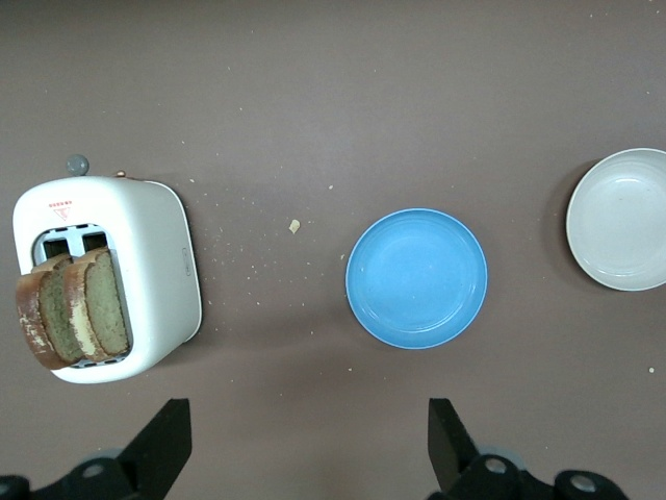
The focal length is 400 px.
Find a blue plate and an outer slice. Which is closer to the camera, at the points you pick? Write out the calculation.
Blue plate: pixel (417, 270), depth: about 57.8 cm
Outer slice: pixel (91, 289), depth: about 37.6 cm
Comparison: 37.6 < 57.8
Closer: outer slice
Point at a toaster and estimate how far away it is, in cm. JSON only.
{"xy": [75, 216], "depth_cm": 41.2}
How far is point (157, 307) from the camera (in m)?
0.441
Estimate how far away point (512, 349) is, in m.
0.597
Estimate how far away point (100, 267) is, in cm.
39.6
